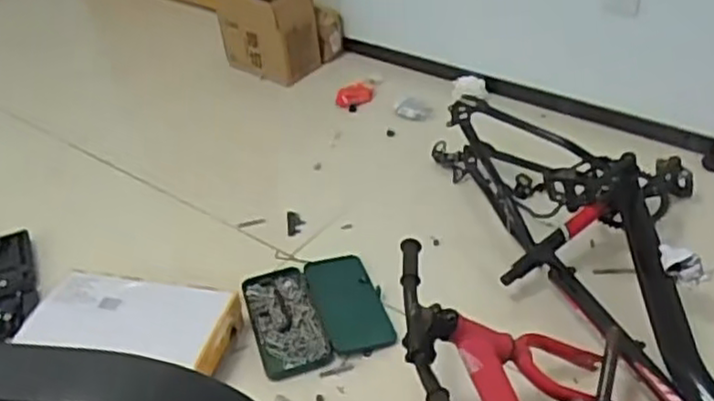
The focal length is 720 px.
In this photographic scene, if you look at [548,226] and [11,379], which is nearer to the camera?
[11,379]

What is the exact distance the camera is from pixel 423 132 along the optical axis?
180.6 centimetres

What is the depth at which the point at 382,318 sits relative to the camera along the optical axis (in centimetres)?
134.1

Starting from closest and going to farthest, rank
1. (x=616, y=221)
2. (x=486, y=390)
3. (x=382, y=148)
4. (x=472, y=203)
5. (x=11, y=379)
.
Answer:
1. (x=11, y=379)
2. (x=486, y=390)
3. (x=616, y=221)
4. (x=472, y=203)
5. (x=382, y=148)

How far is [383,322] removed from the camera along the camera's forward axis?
1.332 m

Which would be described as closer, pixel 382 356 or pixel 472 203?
pixel 382 356

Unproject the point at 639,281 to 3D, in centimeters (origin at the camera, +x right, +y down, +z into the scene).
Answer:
(54.8, 15.8, 137.8)

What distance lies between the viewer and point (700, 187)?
1.547m

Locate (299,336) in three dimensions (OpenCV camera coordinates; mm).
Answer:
(-105, 247, 1302)

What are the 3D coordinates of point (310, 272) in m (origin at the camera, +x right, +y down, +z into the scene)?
(-0.091, 0.143, 1.424)

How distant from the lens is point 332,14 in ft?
6.632

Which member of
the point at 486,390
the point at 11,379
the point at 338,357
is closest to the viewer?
the point at 11,379

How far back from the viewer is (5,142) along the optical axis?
1929mm

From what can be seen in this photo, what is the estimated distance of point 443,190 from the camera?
1.655 meters

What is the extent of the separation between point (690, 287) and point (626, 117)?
0.549 metres

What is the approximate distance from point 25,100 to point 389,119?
98.4 centimetres

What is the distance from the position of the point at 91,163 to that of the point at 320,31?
0.730m

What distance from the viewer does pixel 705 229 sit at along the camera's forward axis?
1.449 metres

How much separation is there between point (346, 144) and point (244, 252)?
1.306ft

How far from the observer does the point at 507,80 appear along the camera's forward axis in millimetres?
1925

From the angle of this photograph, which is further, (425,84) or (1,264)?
(425,84)

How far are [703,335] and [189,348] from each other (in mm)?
917

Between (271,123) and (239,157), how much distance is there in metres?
0.172
